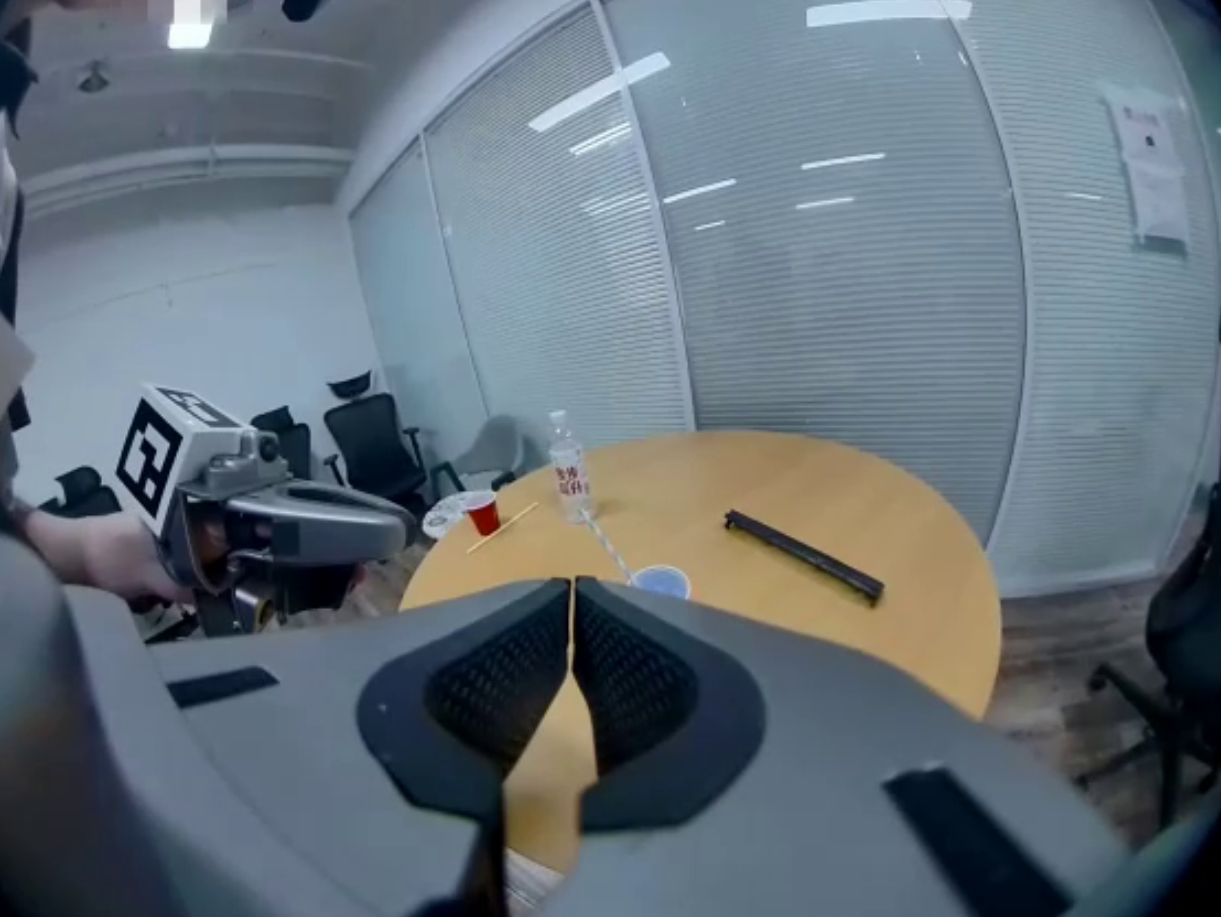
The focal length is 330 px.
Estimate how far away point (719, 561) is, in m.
0.461
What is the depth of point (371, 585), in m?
1.676
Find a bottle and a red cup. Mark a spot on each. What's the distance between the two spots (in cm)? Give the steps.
Bottle: pixel (567, 457), depth ~ 61.2 cm
Red cup: pixel (479, 503), depth ~ 66.3 cm
Offset in the image plane ~ 21.2 cm
Depth offset = 66.3 - 61.2 = 5.1 cm
Distance = sqrt(offset in the image plane**2 + depth offset**2) = sqrt(21.2**2 + 5.1**2) = 21.8 cm
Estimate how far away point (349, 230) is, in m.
2.049
